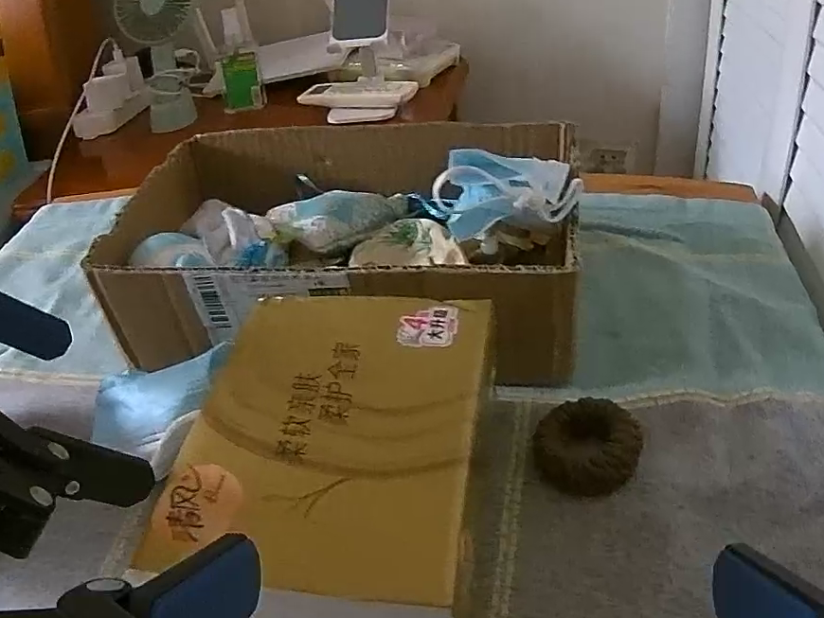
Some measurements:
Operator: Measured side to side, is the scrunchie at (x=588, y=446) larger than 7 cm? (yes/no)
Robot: no
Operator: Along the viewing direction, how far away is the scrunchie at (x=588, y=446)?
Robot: 275 mm
